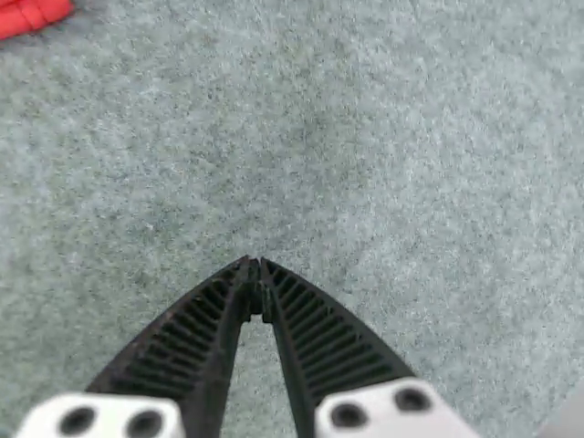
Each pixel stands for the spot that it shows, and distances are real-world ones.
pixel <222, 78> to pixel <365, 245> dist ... 10.1 centimetres.
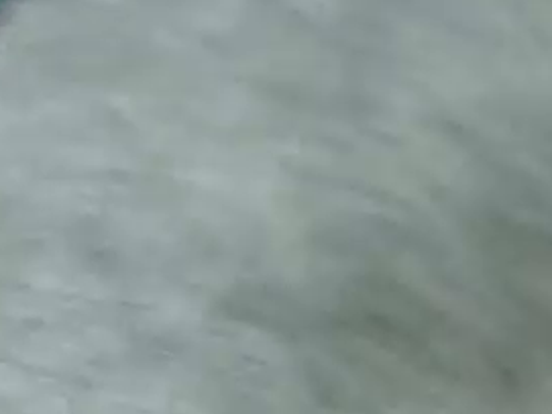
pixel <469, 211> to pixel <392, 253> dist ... 1.6 centimetres.
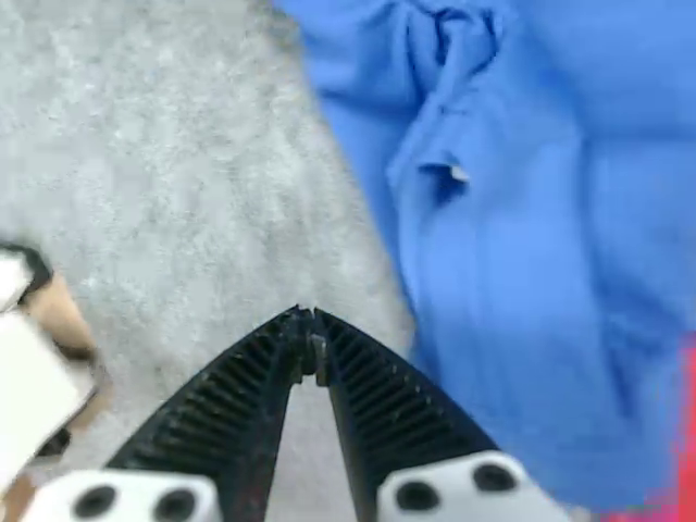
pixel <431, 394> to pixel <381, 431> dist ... 1.4 centimetres.
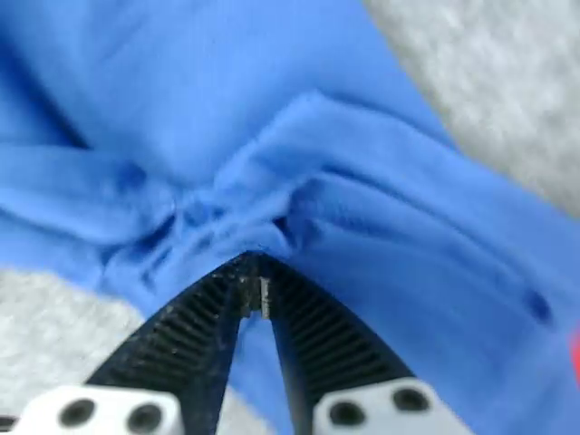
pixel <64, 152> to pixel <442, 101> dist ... 11.0 centimetres.
